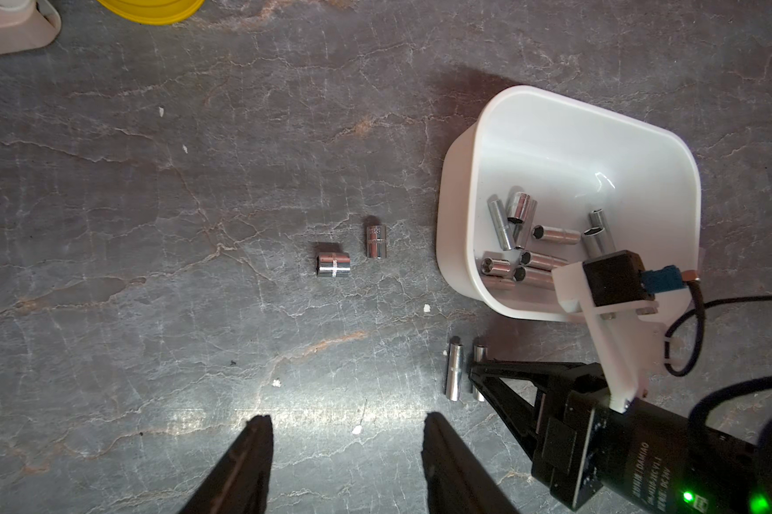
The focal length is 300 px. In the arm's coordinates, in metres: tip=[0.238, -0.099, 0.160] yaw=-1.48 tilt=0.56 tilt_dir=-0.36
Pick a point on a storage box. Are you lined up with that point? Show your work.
Storage box: pixel (458, 190)
Going straight down, the gripper lands at: (298, 332)
Gap right in the picture: about 0.121 m
Gap up in the picture: about 0.106 m
Picture right, in the arm's axes = (cos(yaw), sin(yaw)) = (cos(-1.48), sin(-1.48)) = (0.091, -0.996)
Picture up, in the arm's axes = (-sin(yaw), cos(yaw)) = (0.996, 0.091)
Move = gap right * picture right + gap up * picture up = 0.121 * (0.091, -0.996) + 0.106 * (0.996, 0.091) = (0.117, -0.111) m
Target = tip + move = (0.238, -0.099) + (0.117, -0.111) = (0.355, -0.210) m
Length of the move = sqrt(0.117^2 + (-0.111)^2) = 0.161 m
Lined up (within 0.02 m)? 0.161 >= 0.02, so no
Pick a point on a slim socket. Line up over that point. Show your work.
Slim socket: pixel (478, 353)
Going straight down, the gripper lands at: (298, 332)
Gap right in the picture: about 0.171 m
Gap up in the picture: about -0.028 m
Picture right, in the arm's axes = (cos(yaw), sin(yaw)) = (cos(-1.48), sin(-1.48)) = (0.091, -0.996)
Picture up, in the arm's axes = (-sin(yaw), cos(yaw)) = (0.996, 0.091)
Move = gap right * picture right + gap up * picture up = 0.171 * (0.091, -0.996) + (-0.028) * (0.996, 0.091) = (-0.012, -0.173) m
Target = tip + move = (0.238, -0.099) + (-0.012, -0.173) = (0.226, -0.272) m
Length of the move = sqrt((-0.012)^2 + (-0.173)^2) = 0.173 m
Lined up to begin with (within 0.02 m)? 0.173 >= 0.02, so no
